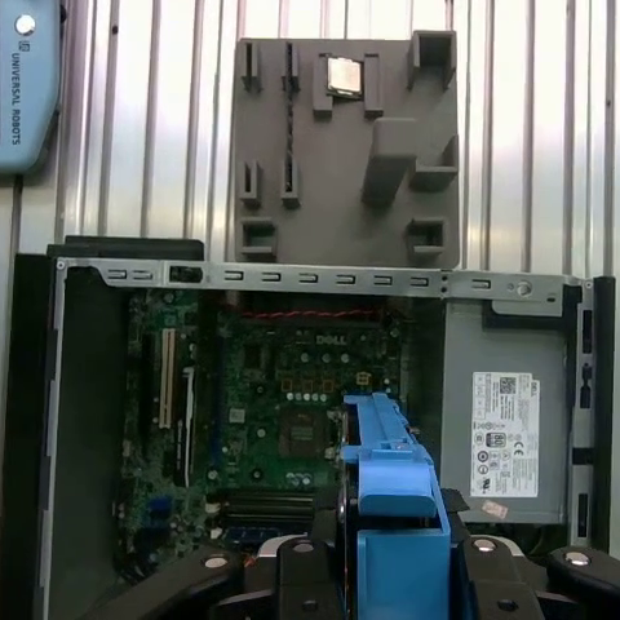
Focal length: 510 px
Could you tell me the width of the small chip at (344,70)? Round it. Reply in plain English.
I'd estimate 3 centimetres.
At what distance from the camera does the grey holder block at (393,136) appear? Round it. Reply in plain English.
Looks like 34 centimetres.
If I'm looking through this camera, how far away is the small chip at (344,70)? Round it. Reply in plain English.
The depth is 47 centimetres.
